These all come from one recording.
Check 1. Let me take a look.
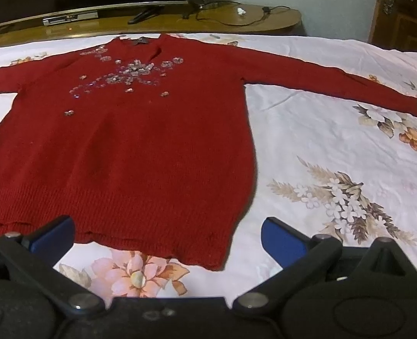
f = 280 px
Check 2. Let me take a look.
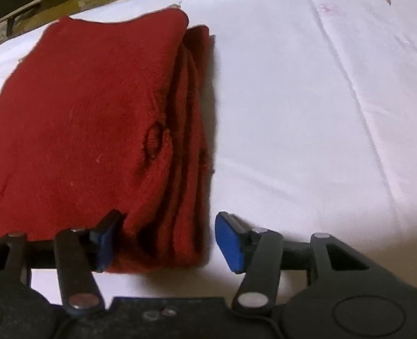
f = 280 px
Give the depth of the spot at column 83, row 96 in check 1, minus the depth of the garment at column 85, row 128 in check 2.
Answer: 30.6 cm
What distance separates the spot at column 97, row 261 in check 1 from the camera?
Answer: 27.3 cm
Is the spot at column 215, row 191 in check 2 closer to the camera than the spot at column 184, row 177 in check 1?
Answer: yes
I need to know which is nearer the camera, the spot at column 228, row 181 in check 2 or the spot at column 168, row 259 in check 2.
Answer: the spot at column 168, row 259 in check 2
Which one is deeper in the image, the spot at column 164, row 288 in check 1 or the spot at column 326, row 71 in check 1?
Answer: the spot at column 326, row 71 in check 1
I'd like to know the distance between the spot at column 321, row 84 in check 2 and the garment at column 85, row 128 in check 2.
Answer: 17.0 cm
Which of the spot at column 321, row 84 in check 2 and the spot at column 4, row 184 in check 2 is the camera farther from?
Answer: the spot at column 321, row 84 in check 2
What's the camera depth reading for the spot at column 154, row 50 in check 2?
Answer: 18.9 cm
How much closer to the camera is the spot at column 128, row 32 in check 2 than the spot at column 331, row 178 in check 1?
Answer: 15.1 cm
